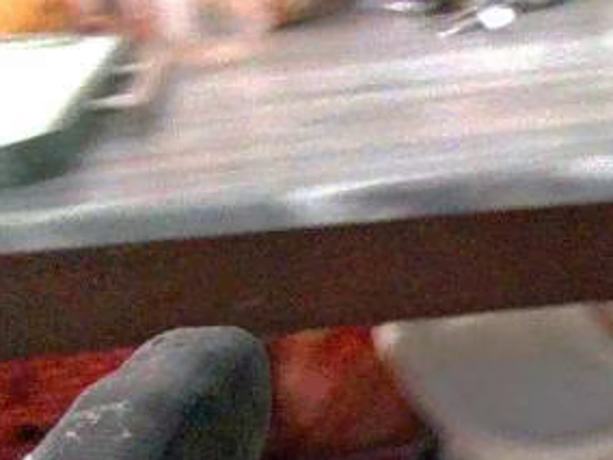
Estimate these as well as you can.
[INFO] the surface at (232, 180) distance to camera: 46 centimeters
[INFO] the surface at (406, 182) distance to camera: 44 centimeters
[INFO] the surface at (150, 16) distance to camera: 71 centimeters
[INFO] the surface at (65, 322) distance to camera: 47 centimeters
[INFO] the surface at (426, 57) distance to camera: 68 centimeters
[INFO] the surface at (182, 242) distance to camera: 44 centimeters
